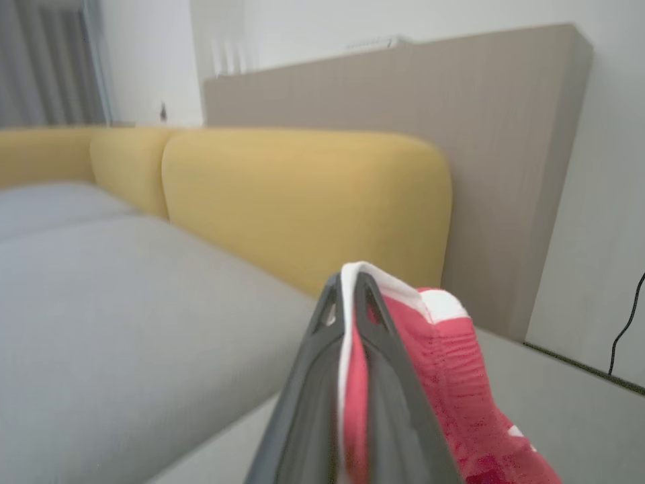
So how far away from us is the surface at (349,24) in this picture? About 1.245 m from the camera.
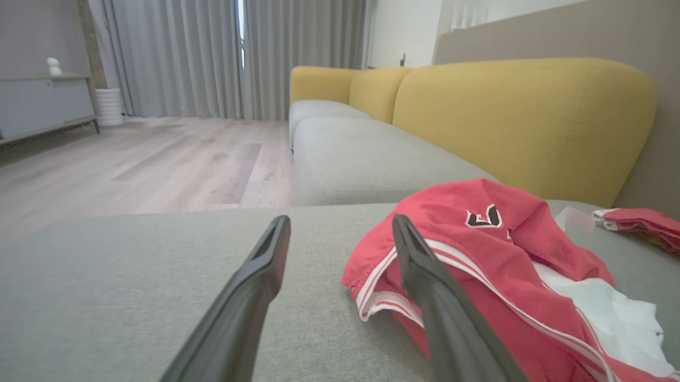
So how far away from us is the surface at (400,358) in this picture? About 0.190 m from the camera.
